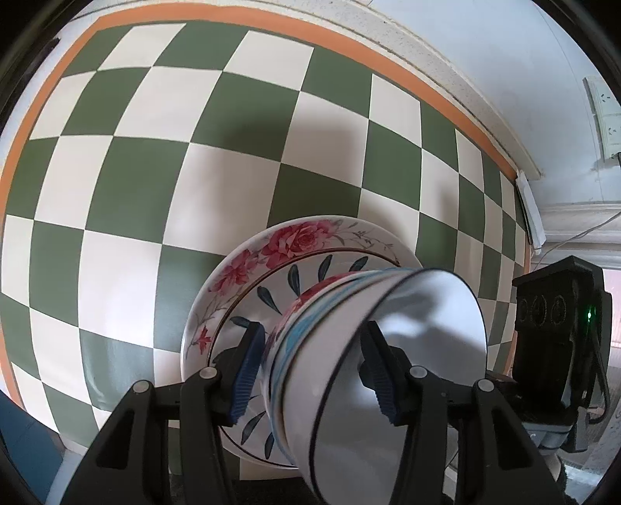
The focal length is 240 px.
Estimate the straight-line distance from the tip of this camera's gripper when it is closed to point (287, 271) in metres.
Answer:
0.036

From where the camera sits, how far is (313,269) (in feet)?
0.497

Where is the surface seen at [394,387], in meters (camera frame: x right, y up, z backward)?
(0.029, -0.044, -0.073)

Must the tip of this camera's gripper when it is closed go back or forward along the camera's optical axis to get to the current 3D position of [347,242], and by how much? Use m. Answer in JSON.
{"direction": "forward", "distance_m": 0.029}

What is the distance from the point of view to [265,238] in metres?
0.136

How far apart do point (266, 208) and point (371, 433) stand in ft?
0.572

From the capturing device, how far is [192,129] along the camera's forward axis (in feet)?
0.505

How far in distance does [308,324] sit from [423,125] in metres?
0.282

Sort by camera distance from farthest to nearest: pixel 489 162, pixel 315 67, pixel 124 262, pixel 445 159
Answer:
pixel 489 162, pixel 445 159, pixel 315 67, pixel 124 262

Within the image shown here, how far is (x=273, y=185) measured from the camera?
0.180 meters

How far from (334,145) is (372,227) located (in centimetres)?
9.1

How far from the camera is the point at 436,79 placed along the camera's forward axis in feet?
0.817

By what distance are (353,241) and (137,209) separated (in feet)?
0.539

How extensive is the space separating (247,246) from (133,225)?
0.101 m

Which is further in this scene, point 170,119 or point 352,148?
point 352,148

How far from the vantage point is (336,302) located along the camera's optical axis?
0.095 m

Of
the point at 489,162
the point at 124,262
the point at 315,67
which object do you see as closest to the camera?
the point at 124,262

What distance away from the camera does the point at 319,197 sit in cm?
19.5

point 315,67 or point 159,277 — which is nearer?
point 159,277

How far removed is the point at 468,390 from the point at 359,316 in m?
0.053

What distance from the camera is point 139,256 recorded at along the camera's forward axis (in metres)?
0.144

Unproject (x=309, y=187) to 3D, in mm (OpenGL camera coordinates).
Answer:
(-3, 63, -191)

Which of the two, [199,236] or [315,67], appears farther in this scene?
[315,67]

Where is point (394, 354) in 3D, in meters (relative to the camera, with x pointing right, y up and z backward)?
(0.034, -0.039, -0.091)

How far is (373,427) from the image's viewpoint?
11.8 cm

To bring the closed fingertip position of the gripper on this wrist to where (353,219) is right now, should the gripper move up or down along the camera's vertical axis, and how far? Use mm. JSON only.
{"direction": "up", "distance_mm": 64}

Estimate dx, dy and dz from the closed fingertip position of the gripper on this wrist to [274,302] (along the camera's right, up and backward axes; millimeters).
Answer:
(-23, 10, -13)
